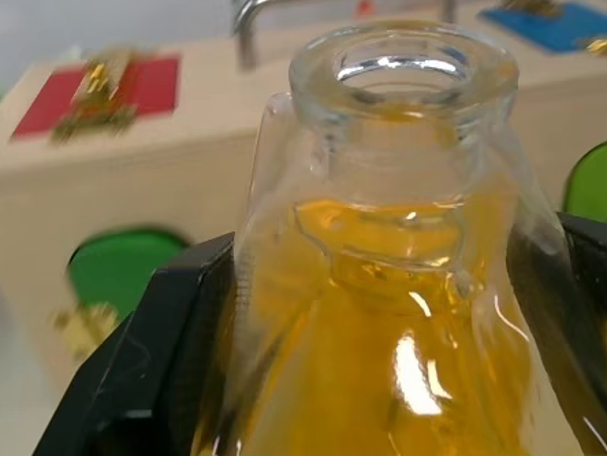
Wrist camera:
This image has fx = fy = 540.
<question>Distance of pixel (x=600, y=136) from the lens in centimeters? Answer in a sentence.</question>
<answer>Seen from the camera, pixel (x=600, y=136) lies at a depth of 21.7 centimeters.</answer>
<question>Which is the more faraway one, pixel (x=157, y=147) or pixel (x=167, y=289)? Answer in a sentence.</question>
<answer>Of pixel (x=157, y=147) and pixel (x=167, y=289), the one sitting further away is pixel (x=157, y=147).</answer>
<question>How far from the camera would you say pixel (x=10, y=148) is in centimeters? Answer in a sentence.</question>
<answer>The range from the camera to pixel (x=10, y=148) is 20.1 centimeters.</answer>
<question>distance camera pixel (x=85, y=69)
(in centimeters) Answer in a sentence.</question>
<answer>From the viewpoint of this photo, pixel (x=85, y=69) is 25.8 centimeters away.</answer>
<question>For this image, is pixel (x=36, y=188) less than 40 centimeters away from the camera? Write 1 for yes and 0 for no.</question>
<answer>1</answer>
<question>How far does the camera sit from pixel (x=153, y=121) in centimeters? Answer in a sentence.</question>
<answer>Measured from the camera, pixel (x=153, y=121) is 20.8 centimeters away.</answer>
